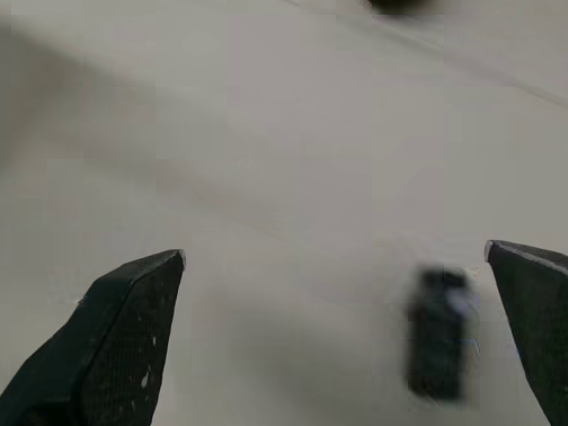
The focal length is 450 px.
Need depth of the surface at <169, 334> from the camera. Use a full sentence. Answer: The distance between the lens and the surface at <169, 334> is 9.2 centimeters.
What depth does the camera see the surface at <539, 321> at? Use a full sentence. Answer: The surface at <539, 321> sits 7.9 centimeters from the camera.
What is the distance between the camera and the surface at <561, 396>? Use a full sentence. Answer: In camera coordinates, the surface at <561, 396> has a depth of 7.3 centimeters.
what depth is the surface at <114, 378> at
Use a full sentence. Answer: The camera depth at the surface at <114, 378> is 6.6 centimeters.
